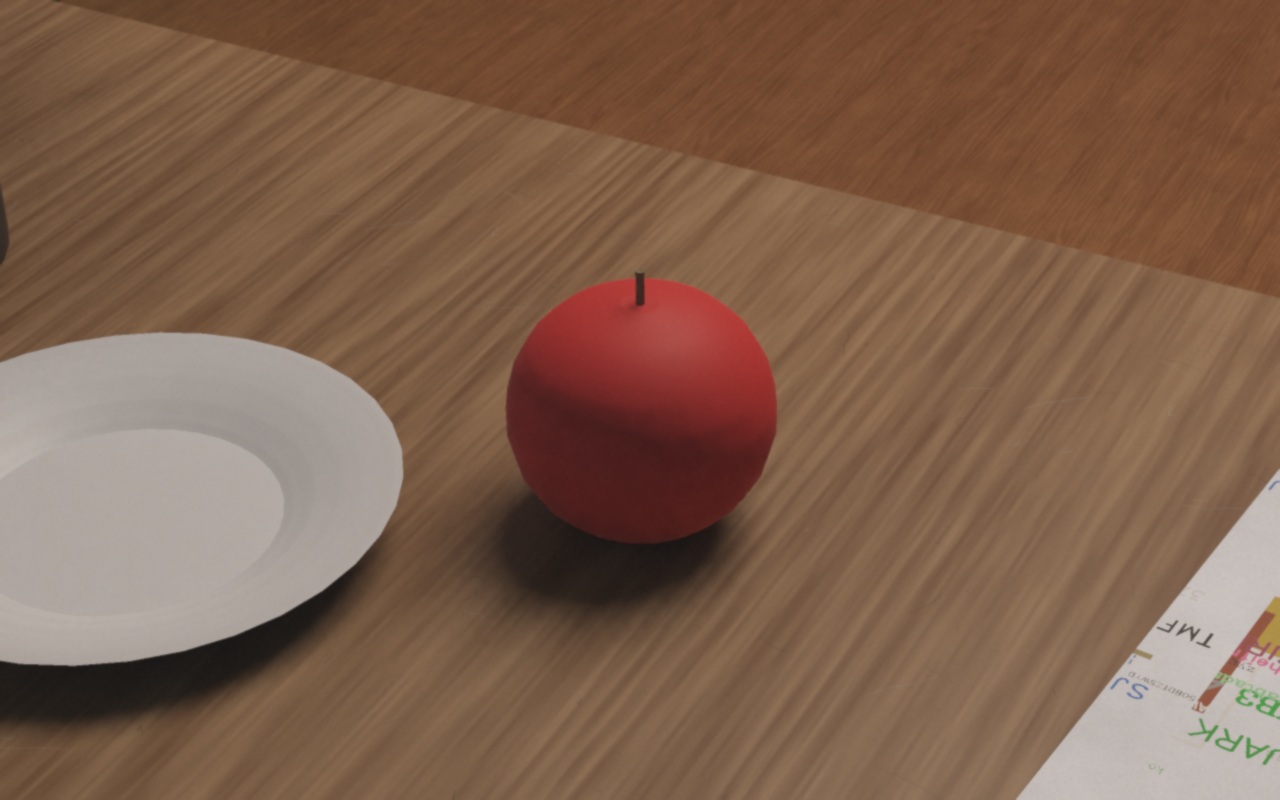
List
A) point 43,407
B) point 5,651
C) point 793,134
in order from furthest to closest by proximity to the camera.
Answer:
point 793,134
point 43,407
point 5,651

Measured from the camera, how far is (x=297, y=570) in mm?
649

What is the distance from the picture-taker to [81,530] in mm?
679

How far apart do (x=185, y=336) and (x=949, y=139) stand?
185.6 centimetres

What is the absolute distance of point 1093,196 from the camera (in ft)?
7.935

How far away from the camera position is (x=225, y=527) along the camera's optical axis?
26.75 inches

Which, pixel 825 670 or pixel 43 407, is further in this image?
pixel 43 407

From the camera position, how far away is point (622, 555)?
2.211 feet

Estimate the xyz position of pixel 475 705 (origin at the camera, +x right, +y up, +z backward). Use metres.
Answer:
(-0.042, -0.078, -0.622)

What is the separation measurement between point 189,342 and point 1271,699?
33.4cm

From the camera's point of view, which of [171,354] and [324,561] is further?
[171,354]

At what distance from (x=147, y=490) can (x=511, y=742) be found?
0.149 m

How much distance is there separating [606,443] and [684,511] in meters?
0.030

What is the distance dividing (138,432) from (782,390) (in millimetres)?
193

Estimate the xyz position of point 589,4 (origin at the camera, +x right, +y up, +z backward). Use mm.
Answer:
(-58, 454, -2804)

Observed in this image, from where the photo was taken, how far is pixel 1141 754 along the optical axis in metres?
0.591

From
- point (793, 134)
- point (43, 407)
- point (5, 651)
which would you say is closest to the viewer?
point (5, 651)

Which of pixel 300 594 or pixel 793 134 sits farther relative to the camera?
pixel 793 134

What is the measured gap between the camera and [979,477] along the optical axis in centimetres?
70.3

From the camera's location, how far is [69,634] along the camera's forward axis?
629 millimetres

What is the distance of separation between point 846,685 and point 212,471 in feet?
0.650

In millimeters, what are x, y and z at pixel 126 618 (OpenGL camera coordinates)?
(-135, -58, -643)

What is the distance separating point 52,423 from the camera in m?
0.717
